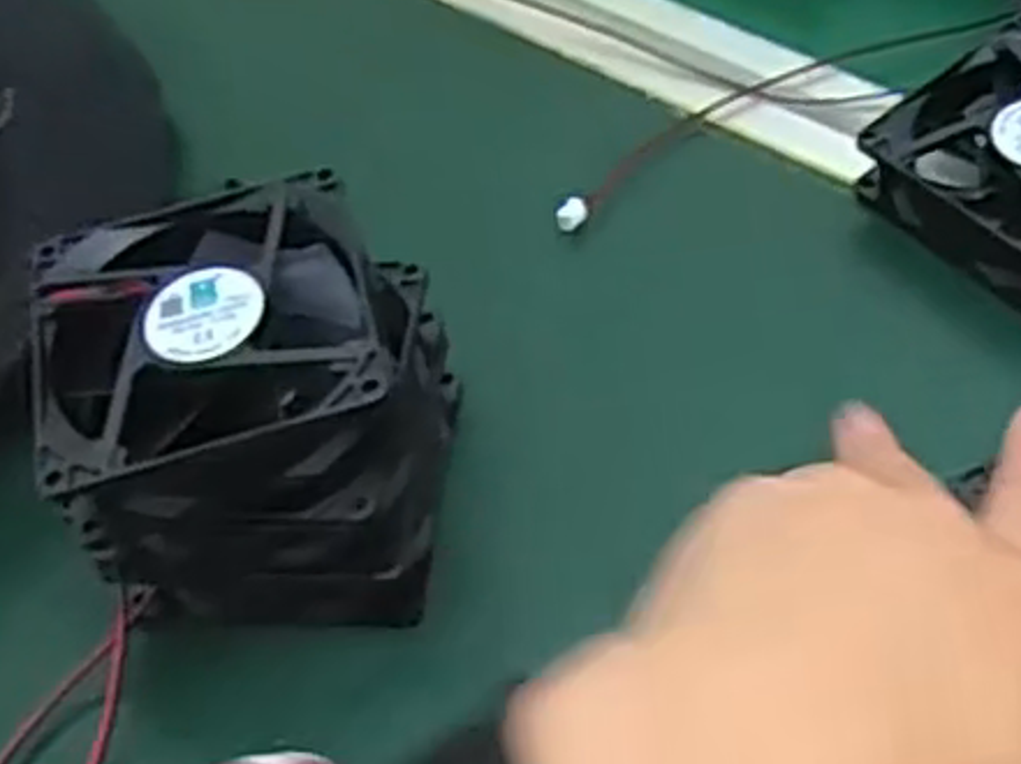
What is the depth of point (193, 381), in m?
0.335
